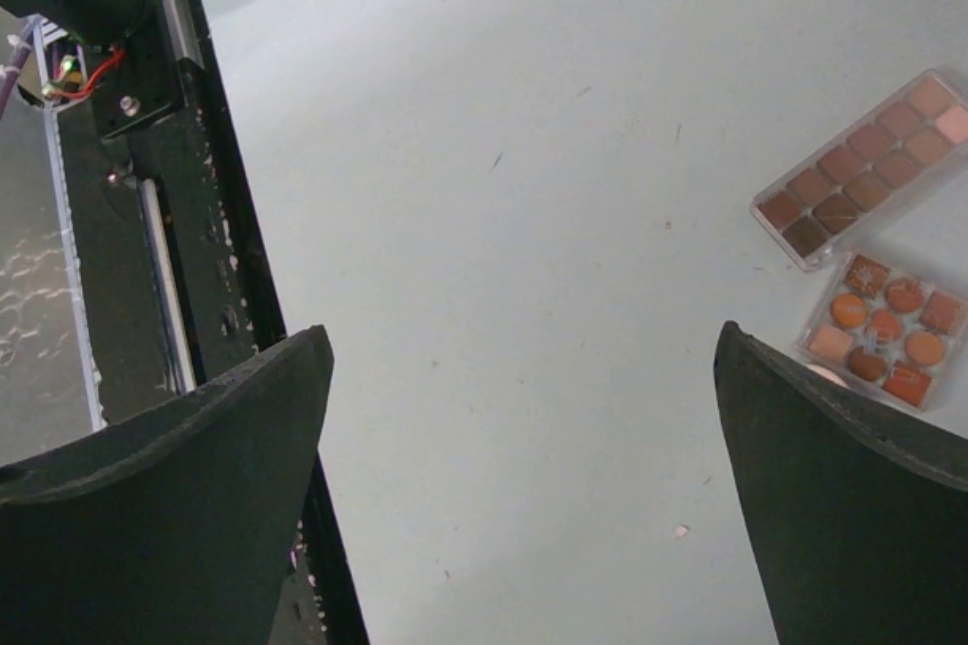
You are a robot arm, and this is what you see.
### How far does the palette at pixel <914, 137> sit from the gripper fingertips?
0.334 meters

